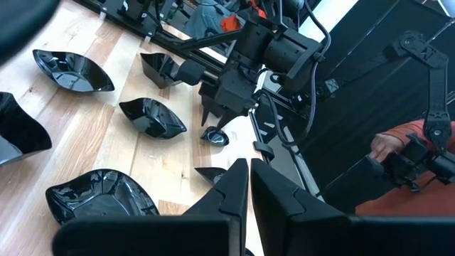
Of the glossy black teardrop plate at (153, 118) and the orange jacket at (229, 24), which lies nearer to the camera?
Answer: the glossy black teardrop plate
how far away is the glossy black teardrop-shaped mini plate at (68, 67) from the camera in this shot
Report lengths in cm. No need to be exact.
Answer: approx. 35cm
